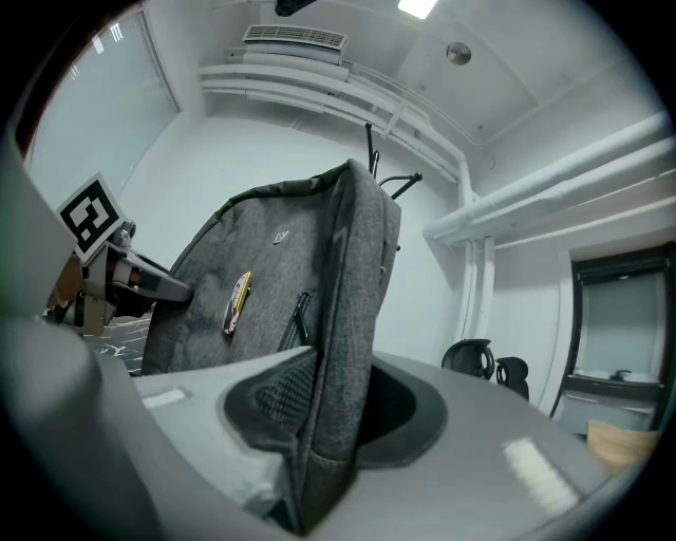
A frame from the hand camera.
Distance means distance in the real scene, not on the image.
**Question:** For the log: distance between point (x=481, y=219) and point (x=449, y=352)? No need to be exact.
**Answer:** Around 1072 millimetres

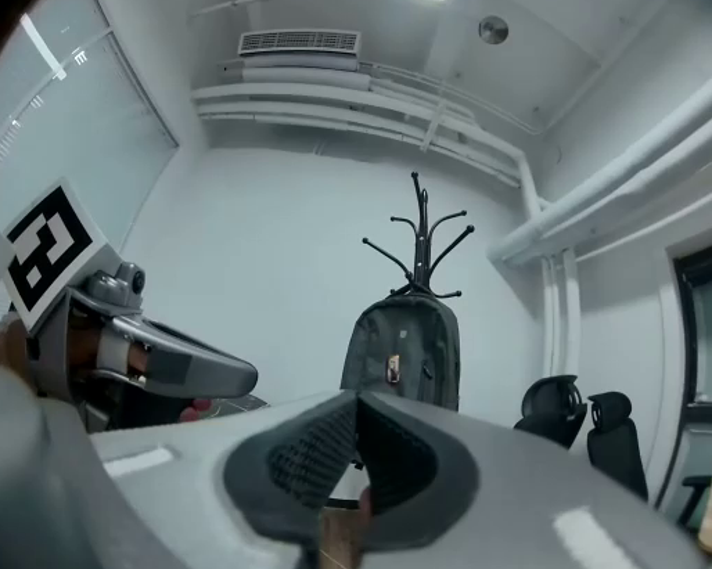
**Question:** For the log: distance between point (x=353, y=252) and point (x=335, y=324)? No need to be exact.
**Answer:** Around 503 millimetres

